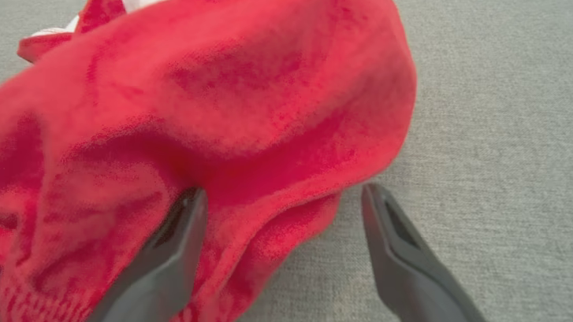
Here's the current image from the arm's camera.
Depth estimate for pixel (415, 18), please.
Around 280 mm.
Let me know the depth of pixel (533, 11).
Around 288 mm.
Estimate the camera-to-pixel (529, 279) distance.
Around 140 mm.
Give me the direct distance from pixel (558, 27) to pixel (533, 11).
Around 25 mm.
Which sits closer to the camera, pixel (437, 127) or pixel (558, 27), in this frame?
Pixel (437, 127).
